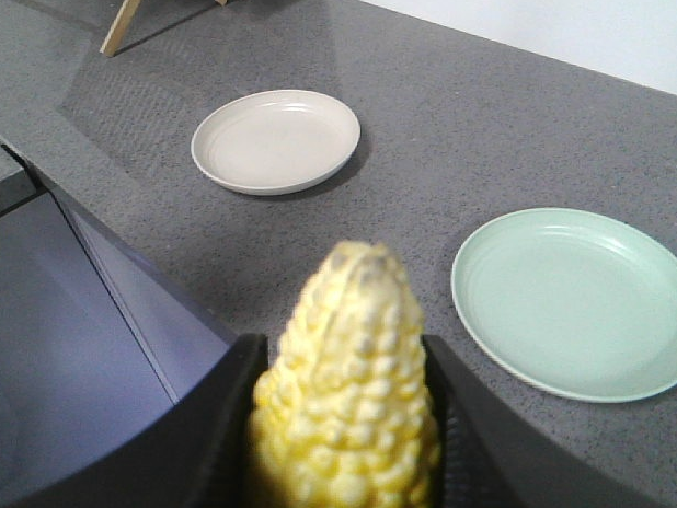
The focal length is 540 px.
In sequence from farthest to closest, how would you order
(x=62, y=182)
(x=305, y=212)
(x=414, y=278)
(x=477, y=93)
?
(x=477, y=93), (x=62, y=182), (x=305, y=212), (x=414, y=278)

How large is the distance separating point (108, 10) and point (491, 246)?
83.9cm

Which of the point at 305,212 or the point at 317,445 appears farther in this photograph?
the point at 305,212

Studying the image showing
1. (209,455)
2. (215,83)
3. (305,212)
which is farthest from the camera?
(215,83)

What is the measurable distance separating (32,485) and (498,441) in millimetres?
1136

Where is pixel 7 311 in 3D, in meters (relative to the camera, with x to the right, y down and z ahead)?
(-0.460, 0.080, 0.767)

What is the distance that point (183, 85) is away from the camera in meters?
0.776

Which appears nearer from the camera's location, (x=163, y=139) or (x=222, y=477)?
(x=222, y=477)

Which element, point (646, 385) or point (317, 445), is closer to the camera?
point (317, 445)

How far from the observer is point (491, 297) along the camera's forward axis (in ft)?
1.539

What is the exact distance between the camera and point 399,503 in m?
0.083

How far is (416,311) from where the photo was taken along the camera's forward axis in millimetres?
96

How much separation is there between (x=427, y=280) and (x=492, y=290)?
57 millimetres

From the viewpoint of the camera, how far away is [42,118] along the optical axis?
740 millimetres

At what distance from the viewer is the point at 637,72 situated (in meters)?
0.684

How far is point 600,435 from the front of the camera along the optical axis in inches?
15.41

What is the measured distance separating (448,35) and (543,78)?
0.580ft

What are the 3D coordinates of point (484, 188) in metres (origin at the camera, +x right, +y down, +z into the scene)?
(0.156, -0.070, 0.578)

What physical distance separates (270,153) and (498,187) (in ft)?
0.866

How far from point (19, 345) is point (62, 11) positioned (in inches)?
23.60

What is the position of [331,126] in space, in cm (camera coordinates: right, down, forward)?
(-0.8, -15.7, 66.0)

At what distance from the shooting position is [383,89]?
0.730 metres

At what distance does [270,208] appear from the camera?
1.912 ft
